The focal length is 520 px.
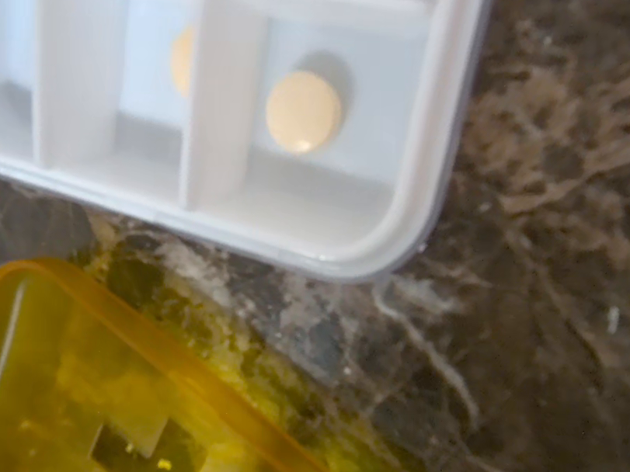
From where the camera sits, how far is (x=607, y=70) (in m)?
0.07

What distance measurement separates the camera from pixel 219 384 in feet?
0.34

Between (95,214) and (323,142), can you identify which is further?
(95,214)

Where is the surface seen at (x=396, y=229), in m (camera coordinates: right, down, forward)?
(0.011, -0.001, 0.072)

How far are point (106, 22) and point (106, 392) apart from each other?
70 mm

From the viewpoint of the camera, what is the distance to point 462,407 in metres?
0.09

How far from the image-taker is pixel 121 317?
0.11 metres

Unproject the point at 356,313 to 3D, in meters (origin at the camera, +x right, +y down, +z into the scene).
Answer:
(0.007, 0.013, 0.091)

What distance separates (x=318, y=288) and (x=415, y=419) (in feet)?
0.09

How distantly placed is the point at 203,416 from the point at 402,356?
43mm

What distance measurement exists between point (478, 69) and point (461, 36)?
1.3 cm

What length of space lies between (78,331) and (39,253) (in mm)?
19

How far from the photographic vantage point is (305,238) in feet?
0.25

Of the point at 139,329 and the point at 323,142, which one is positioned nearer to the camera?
the point at 323,142

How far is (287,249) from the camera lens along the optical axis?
7.7 cm

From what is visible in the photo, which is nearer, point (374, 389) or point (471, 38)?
point (471, 38)

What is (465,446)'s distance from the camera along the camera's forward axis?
0.286 ft

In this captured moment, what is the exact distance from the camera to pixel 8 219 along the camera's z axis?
0.12 m

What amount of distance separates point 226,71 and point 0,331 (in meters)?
0.08

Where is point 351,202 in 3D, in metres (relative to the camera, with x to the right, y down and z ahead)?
(0.005, -0.005, 0.081)

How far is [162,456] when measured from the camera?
0.11 meters
